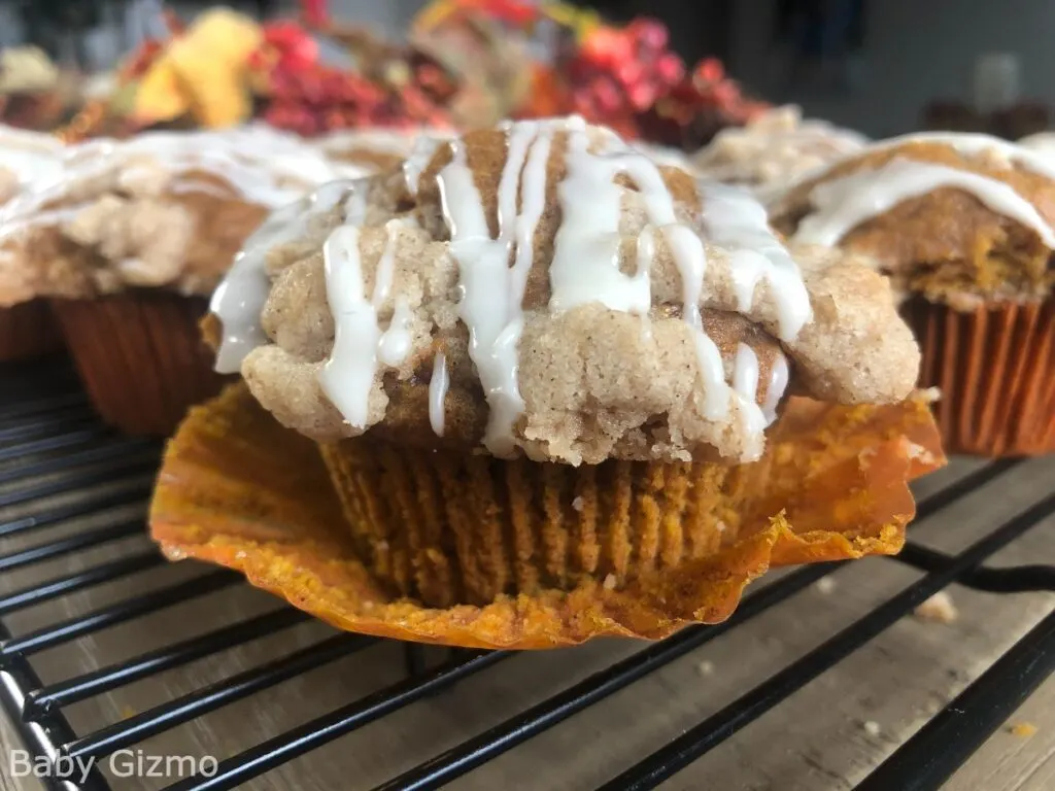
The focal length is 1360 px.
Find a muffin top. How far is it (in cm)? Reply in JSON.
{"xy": [550, 308], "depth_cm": 16.2}
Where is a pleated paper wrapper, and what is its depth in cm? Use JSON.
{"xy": [334, 581], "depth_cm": 18.2}
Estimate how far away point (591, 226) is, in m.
0.169
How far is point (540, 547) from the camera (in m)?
0.183
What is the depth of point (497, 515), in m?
0.180
